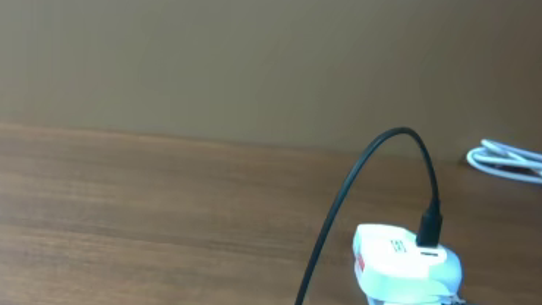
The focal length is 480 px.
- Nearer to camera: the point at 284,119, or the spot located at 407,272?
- the spot located at 407,272
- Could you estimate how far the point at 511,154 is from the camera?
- approx. 652 millimetres
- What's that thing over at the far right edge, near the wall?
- It's a coiled white cable.
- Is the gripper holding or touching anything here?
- No gripper fingers can be seen in this view, so nothing is seen being held or touched.
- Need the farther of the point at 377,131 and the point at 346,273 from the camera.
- the point at 377,131
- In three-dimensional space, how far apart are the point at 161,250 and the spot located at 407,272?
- approx. 201 millimetres
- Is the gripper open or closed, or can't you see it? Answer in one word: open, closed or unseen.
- Unseen
